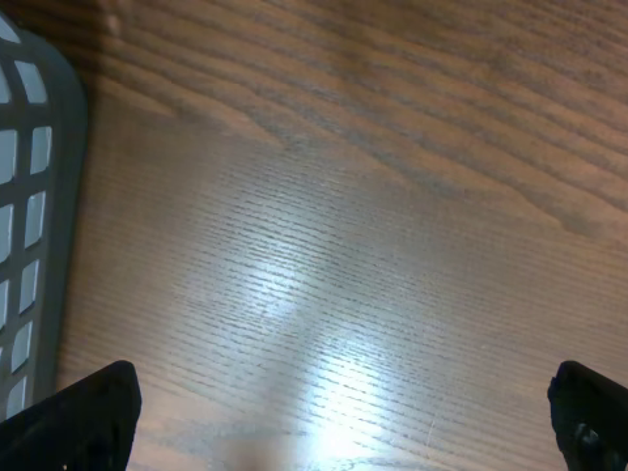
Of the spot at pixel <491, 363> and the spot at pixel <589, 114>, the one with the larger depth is the spot at pixel <491, 363>.
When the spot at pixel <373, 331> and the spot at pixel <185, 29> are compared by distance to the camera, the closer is the spot at pixel <185, 29>.
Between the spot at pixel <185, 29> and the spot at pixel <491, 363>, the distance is 261 millimetres.
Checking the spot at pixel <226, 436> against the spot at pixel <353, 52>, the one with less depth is the spot at pixel <353, 52>.
